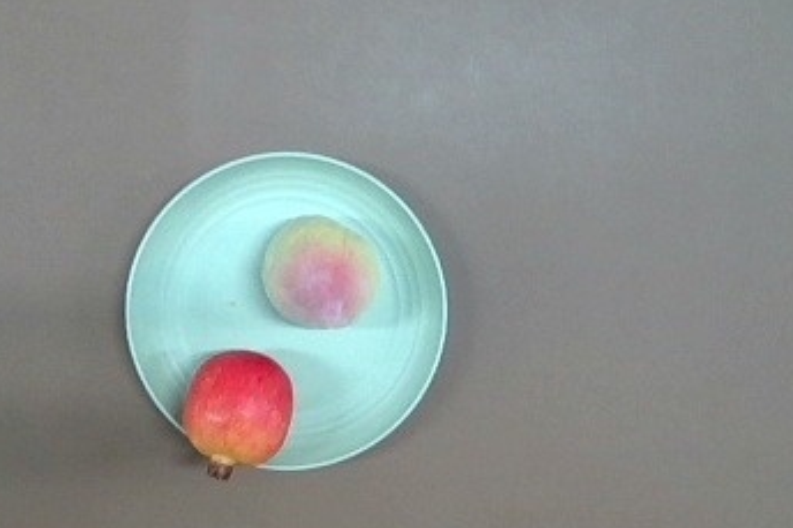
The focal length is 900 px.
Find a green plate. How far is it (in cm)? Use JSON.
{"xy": [194, 291], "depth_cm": 64.2}
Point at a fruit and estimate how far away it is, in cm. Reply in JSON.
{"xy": [240, 395], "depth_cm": 59.3}
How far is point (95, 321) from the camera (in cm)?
65.1
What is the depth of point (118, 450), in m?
0.665
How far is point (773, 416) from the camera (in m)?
0.664
